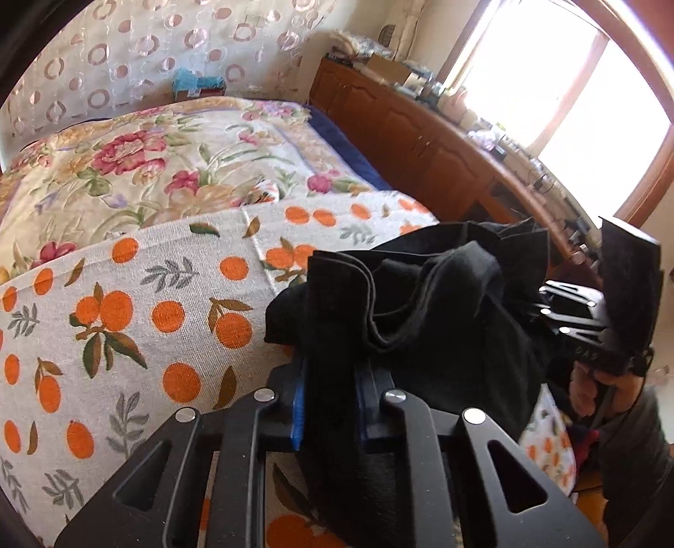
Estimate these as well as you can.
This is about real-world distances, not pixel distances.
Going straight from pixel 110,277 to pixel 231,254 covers 0.084m.
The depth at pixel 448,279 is 0.121m.
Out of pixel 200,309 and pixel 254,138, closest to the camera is pixel 200,309.
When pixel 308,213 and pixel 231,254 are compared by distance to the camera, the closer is pixel 231,254.
